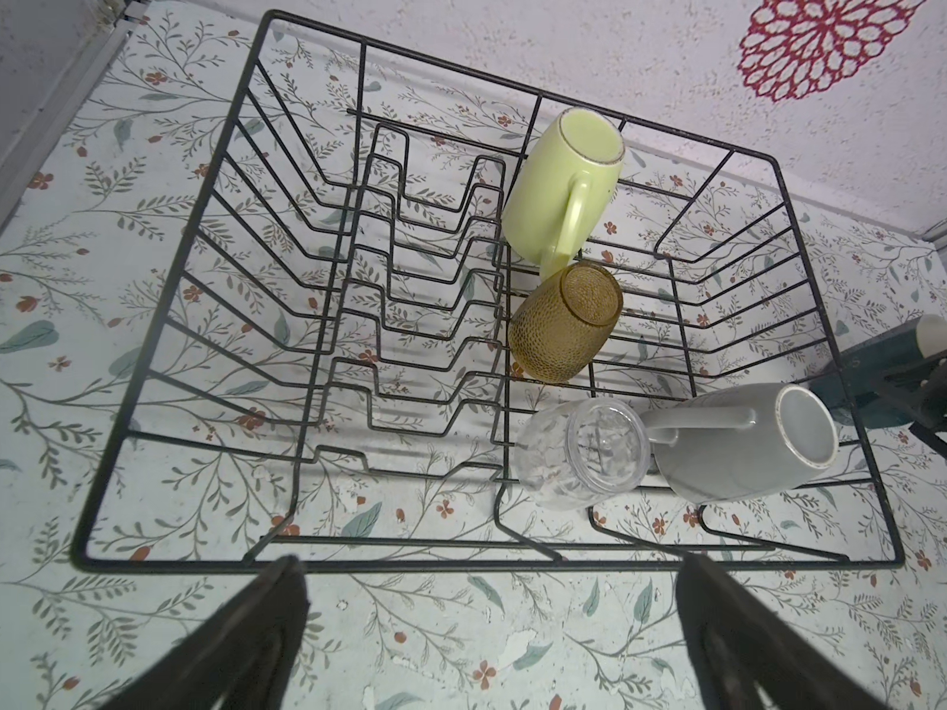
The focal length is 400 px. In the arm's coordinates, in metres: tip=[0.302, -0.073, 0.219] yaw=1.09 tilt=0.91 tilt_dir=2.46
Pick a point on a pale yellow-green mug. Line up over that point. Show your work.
Pale yellow-green mug: pixel (572, 168)
Spot straight below the gripper: (416, 555)
Gap right in the image ≈ 0.086 m
Gap up in the image ≈ 0.243 m
Image right, in the arm's axes = (cos(yaw), sin(yaw)) = (cos(1.09), sin(1.09)) = (0.462, 0.887)
Image up, in the arm's axes = (-sin(yaw), cos(yaw)) = (-0.887, 0.462)
Move = gap right · image right + gap up · image up = 0.086 · (0.462, 0.887) + 0.243 · (-0.887, 0.462) = (-0.176, 0.189) m
Goal = tip + move = (0.302, -0.073) + (-0.176, 0.189) = (0.126, 0.116) m
Length of the move = √((-0.176)² + 0.189²) = 0.258 m
Lined up already (within 0.02 m)? 0.258 ≥ 0.02, so no
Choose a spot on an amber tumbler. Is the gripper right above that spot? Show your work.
Amber tumbler: pixel (564, 321)
Spot straight below the gripper: (416, 555)
Gap right in the image ≈ 0.083 m
Gap up in the image ≈ 0.138 m
Image right, in the arm's axes = (cos(yaw), sin(yaw)) = (cos(1.09), sin(1.09)) = (0.462, 0.887)
Image up, in the arm's axes = (-sin(yaw), cos(yaw)) = (-0.887, 0.462)
Move = gap right · image right + gap up · image up = 0.083 · (0.462, 0.887) + 0.138 · (-0.887, 0.462) = (-0.084, 0.137) m
Goal = tip + move = (0.302, -0.073) + (-0.084, 0.137) = (0.218, 0.064) m
Length of the move = √((-0.084)² + 0.137²) = 0.161 m
Lined up (within 0.02 m)? 0.161 ≥ 0.02, so no
